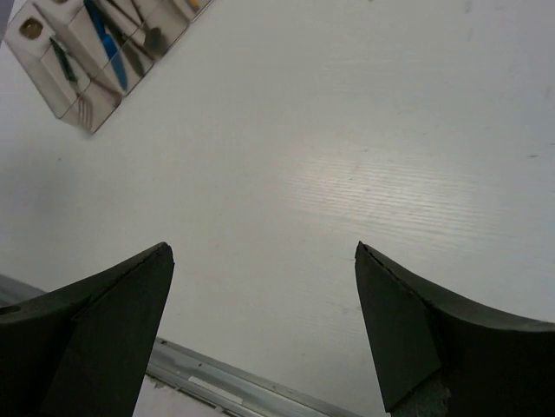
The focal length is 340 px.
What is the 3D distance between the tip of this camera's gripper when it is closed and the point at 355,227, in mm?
255

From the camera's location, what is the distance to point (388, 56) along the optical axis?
1.336 ft

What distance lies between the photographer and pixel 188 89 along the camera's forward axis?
1.629 feet

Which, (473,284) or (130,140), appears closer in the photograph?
(473,284)

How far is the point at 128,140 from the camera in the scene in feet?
1.697

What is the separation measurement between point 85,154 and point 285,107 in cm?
33.8

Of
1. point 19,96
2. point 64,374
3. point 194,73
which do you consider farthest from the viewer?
point 19,96

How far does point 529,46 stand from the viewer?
0.359m

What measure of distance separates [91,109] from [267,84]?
0.287 metres

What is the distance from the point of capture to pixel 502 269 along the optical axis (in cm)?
33.2

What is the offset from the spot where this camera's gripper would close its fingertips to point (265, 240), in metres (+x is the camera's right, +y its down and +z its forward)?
(-0.008, 0.016, 0.269)

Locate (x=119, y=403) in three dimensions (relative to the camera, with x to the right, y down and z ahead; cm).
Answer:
(-4.8, 5.7, 10.1)

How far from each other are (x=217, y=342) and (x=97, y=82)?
1.411ft

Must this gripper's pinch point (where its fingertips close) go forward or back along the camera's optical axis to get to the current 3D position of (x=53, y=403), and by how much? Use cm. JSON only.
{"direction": "back", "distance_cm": 7.6}

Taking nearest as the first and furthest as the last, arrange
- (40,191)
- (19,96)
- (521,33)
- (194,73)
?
(521,33)
(194,73)
(40,191)
(19,96)

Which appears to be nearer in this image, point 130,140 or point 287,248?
point 287,248

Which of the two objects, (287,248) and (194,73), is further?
(194,73)

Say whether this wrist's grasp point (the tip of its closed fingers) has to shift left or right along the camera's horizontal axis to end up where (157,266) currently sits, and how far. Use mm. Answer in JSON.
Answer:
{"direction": "left", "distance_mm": 40}

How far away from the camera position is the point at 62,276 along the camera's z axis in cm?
51.6

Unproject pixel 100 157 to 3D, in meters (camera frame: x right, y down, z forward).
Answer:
(-0.280, -0.088, 0.531)

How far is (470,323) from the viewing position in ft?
0.219

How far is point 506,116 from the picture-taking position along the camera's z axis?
0.354m

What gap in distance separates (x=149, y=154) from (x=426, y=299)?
484mm

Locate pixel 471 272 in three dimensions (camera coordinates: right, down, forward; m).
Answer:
(0.196, 0.059, 0.341)

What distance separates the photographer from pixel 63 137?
56.5 centimetres

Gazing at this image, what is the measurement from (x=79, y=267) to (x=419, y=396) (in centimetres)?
54.2

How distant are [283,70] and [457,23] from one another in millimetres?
212
